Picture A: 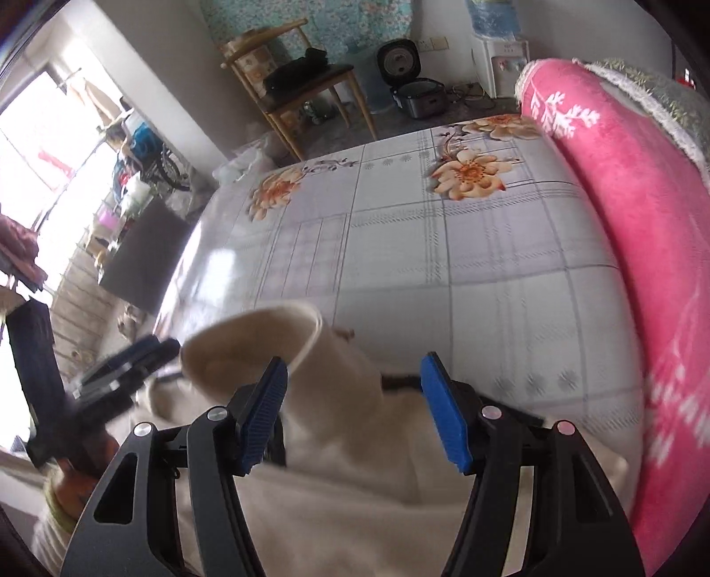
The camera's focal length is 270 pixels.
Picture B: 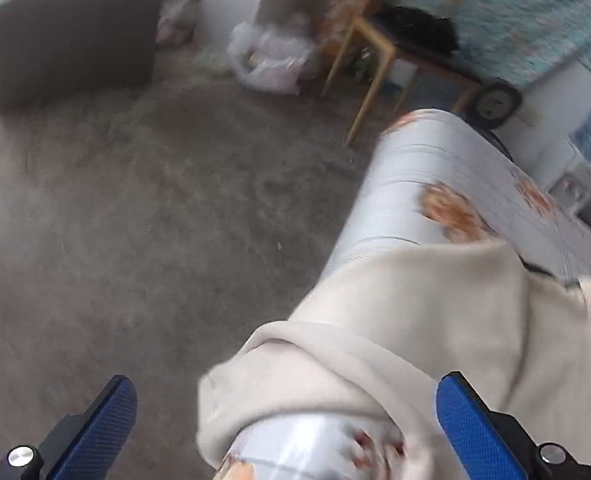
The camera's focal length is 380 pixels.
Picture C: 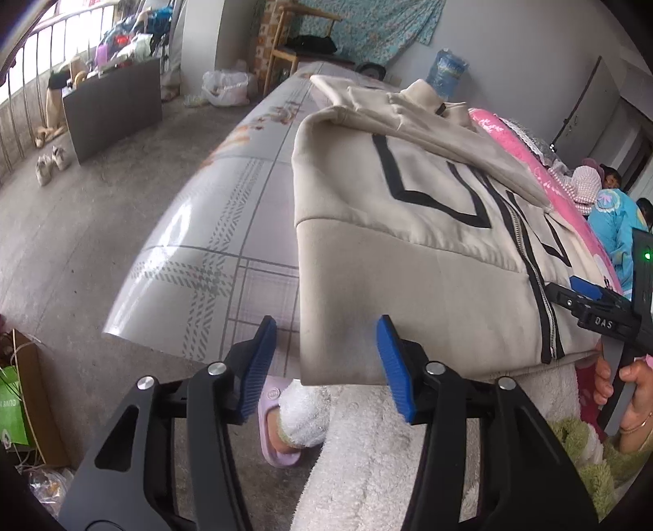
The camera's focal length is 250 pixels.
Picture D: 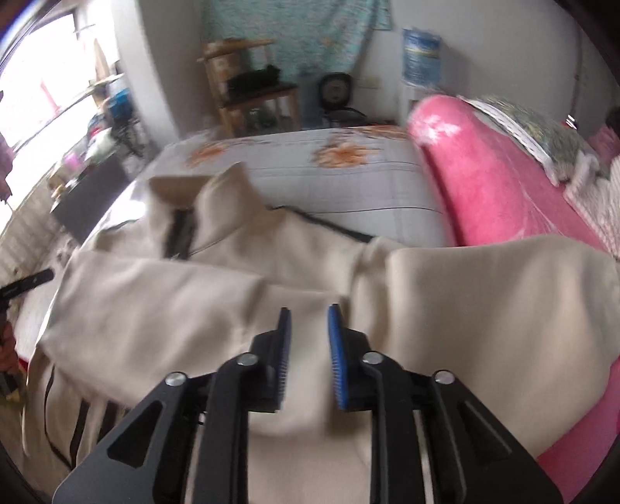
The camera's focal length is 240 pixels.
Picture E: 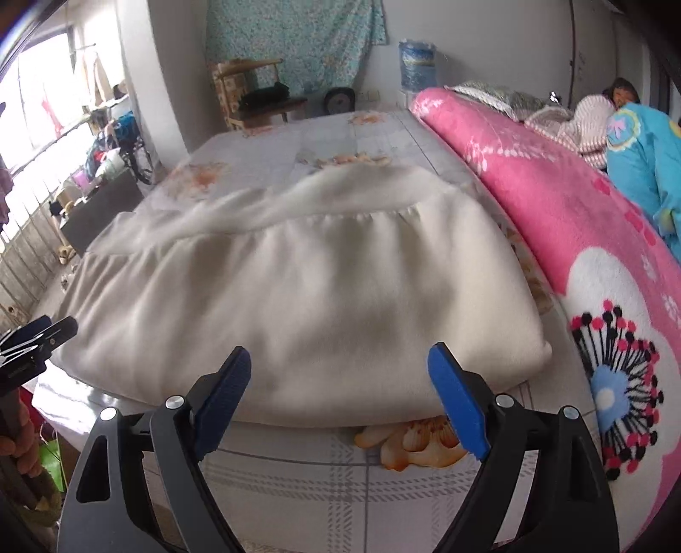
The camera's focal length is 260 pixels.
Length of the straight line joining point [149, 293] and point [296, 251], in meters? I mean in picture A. 1.391 meters
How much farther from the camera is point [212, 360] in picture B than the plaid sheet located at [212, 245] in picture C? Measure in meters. 0.525 meters
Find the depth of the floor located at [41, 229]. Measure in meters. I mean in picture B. 0.698 meters
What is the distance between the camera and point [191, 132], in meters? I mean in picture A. 1.144 meters
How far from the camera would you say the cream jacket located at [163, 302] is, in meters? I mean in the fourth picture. 0.188 meters
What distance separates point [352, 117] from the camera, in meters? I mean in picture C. 0.258 meters
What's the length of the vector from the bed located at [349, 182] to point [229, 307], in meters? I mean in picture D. 0.207 meters
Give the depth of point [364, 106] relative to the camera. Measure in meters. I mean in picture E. 1.693 meters
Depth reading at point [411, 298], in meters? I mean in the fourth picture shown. 0.131 meters
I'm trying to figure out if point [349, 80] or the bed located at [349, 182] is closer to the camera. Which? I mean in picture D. The bed located at [349, 182]
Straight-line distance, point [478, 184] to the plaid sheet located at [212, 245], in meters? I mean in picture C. 0.308 meters
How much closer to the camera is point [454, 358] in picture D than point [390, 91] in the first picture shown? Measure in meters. 1.016 meters
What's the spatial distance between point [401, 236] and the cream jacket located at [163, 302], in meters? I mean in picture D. 0.233 meters
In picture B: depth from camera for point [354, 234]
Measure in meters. 0.281 meters
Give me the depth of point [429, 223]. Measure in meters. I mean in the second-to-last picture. 0.220 meters
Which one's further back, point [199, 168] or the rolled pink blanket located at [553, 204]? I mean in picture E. Point [199, 168]
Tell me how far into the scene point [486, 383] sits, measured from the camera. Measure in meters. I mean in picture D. 0.103 meters
